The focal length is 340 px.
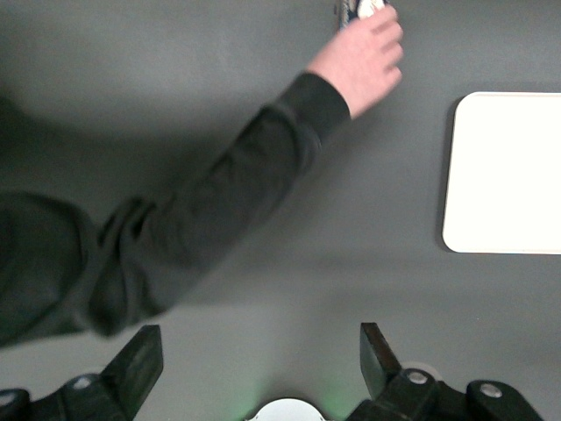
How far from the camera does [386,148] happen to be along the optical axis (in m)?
0.498

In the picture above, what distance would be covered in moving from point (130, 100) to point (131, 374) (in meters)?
0.411

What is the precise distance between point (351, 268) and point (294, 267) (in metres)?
0.094

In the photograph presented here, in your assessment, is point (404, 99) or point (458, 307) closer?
point (404, 99)

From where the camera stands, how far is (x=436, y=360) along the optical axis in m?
0.630

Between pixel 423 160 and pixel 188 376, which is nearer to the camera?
pixel 423 160

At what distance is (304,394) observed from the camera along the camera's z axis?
680 millimetres

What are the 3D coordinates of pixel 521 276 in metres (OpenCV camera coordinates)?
(0.415, 0.107, 0.588)

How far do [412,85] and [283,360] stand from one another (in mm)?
524

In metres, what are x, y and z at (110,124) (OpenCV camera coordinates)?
(-0.230, -0.121, 0.449)

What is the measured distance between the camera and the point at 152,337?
0.140 m

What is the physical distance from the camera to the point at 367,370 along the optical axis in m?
0.133

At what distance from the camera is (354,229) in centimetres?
54.4

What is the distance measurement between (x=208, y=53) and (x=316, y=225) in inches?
11.40

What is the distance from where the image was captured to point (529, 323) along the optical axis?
615 mm

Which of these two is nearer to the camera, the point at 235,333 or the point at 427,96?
the point at 427,96

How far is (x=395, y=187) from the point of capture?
0.522m
